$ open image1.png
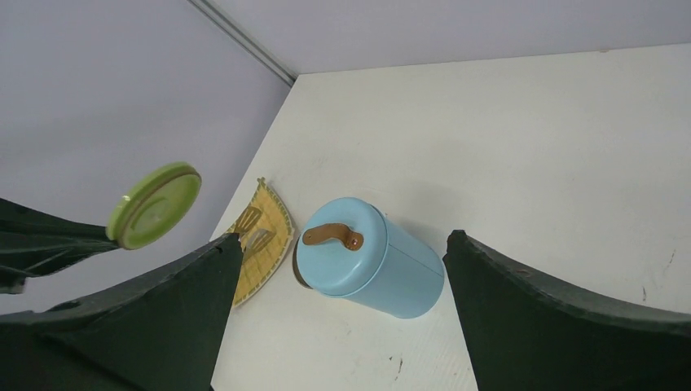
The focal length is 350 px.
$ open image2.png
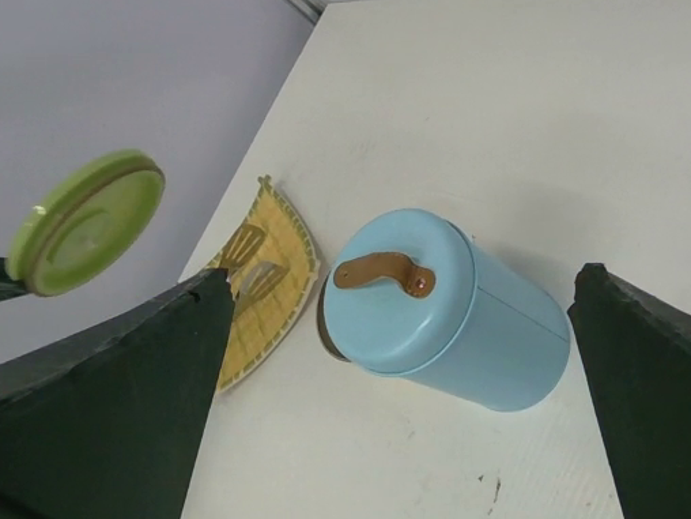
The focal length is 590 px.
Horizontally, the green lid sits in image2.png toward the left.
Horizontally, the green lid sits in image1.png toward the left.
